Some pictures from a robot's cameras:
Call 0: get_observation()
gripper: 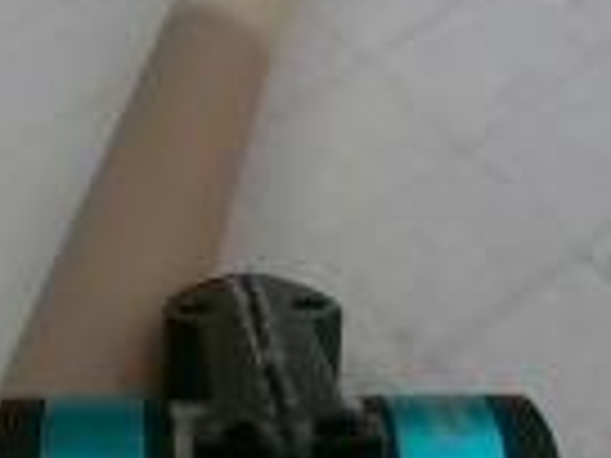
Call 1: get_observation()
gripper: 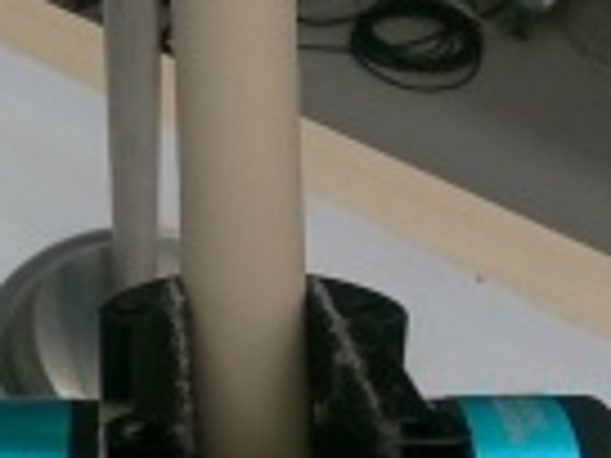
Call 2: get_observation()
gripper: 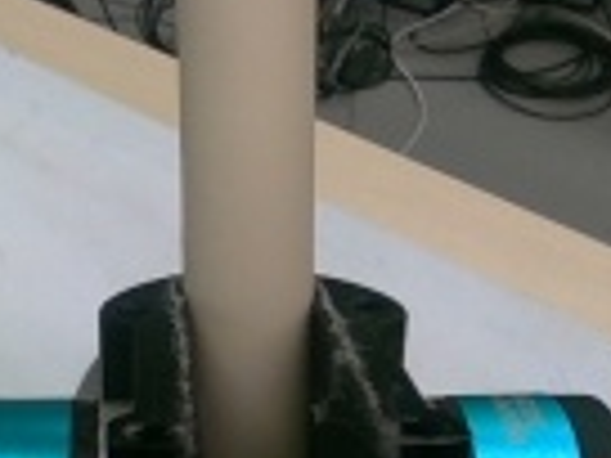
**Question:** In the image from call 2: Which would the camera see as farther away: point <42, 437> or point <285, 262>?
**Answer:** Of the two, point <42, 437> and point <285, 262>, the farther is point <285, 262>.

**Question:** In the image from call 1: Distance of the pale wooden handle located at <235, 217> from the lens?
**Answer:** The pale wooden handle located at <235, 217> has a depth from the camera of 9.8 cm.

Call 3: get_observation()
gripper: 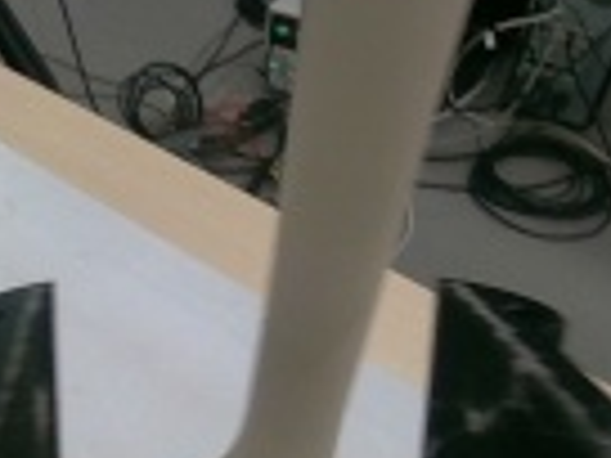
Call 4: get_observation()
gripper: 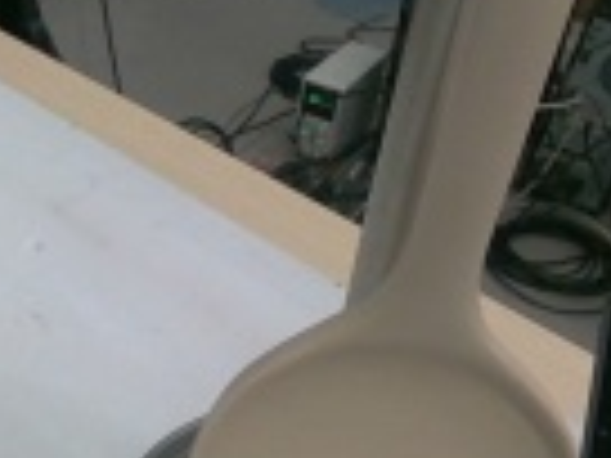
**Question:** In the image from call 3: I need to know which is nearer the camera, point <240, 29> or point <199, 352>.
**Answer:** Measured from the camera, the closer of point <240, 29> and point <199, 352> is point <199, 352>.

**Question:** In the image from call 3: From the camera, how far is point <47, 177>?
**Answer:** Point <47, 177> has a depth from the camera of 48.4 cm.

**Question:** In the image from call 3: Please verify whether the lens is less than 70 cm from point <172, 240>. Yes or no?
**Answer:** yes

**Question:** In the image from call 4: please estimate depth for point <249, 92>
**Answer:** Seen from the camera, point <249, 92> lies at a depth of 205.2 cm.

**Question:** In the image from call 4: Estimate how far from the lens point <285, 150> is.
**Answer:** From the lens, point <285, 150> is about 187.7 cm away.

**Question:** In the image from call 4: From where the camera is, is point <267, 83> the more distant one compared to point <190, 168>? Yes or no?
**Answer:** yes

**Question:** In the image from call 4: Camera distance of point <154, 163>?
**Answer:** Along the camera's viewing axis, point <154, 163> is 56.1 cm out.

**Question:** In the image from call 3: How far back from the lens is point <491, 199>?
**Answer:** The camera is separated from point <491, 199> by 158.4 cm.

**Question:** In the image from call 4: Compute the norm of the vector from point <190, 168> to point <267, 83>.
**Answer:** Measured point to point, point <190, 168> and point <267, 83> are 156.2 cm apart.

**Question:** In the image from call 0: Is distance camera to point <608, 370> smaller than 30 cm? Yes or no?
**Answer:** yes

